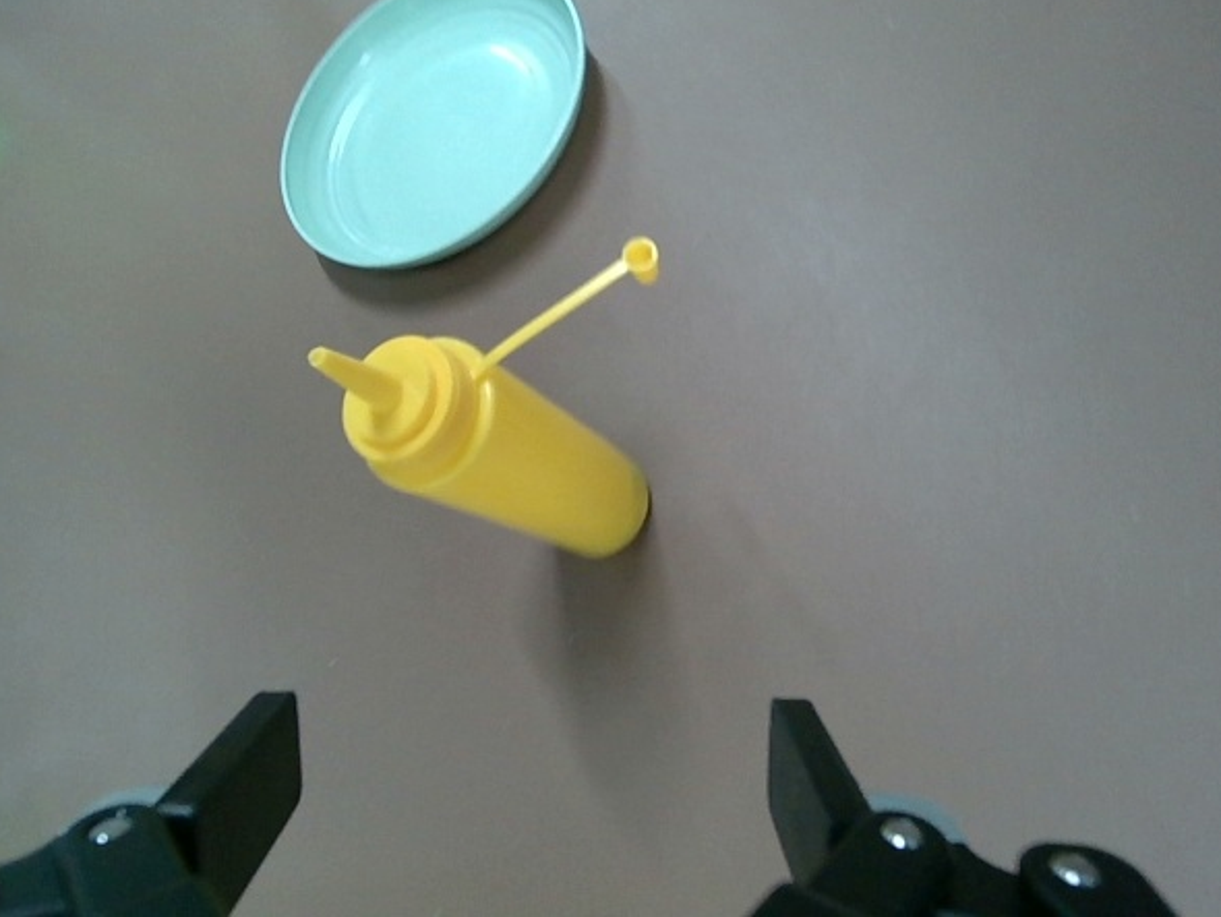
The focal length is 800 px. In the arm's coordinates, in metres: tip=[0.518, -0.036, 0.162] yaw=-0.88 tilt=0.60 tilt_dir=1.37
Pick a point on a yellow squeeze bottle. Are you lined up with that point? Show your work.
Yellow squeeze bottle: at (445, 425)
Where the gripper would land if it went straight down: (731, 709)
Gap right in the picture ≈ -0.037 m
Gap up in the picture ≈ 0.073 m
Picture right, in the arm's axes = (cos(yaw), sin(yaw)) = (cos(-0.88), sin(-0.88)) = (0.637, -0.771)
Picture up, in the arm's axes = (-sin(yaw), cos(yaw)) = (0.771, 0.637)
Move = gap right × picture right + gap up × picture up = -0.037 × (0.637, -0.771) + 0.073 × (0.771, 0.637) = (0.033, 0.075) m
Goal = tip + move = (0.518, -0.036) + (0.033, 0.075) = (0.551, 0.039) m
Length of the move = √(0.033² + 0.075²) = 0.082 m
Lined up (within 0.02 m)? 0.082 ≥ 0.02, so no
